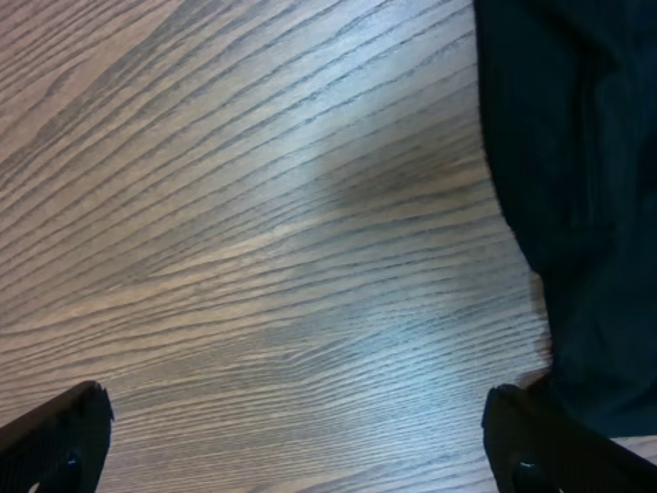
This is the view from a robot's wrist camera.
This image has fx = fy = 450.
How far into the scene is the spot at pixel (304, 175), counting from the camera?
22.5 centimeters
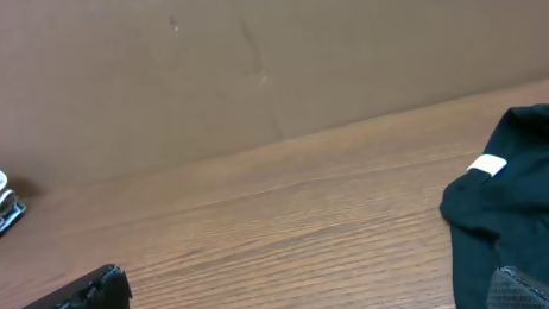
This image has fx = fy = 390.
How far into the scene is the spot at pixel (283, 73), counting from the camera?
60.0 centimeters
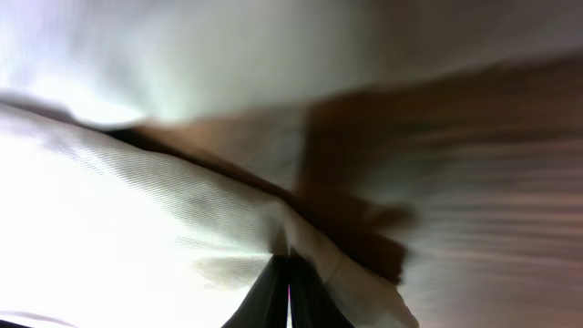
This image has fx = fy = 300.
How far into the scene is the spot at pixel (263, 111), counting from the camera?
6.4 centimeters
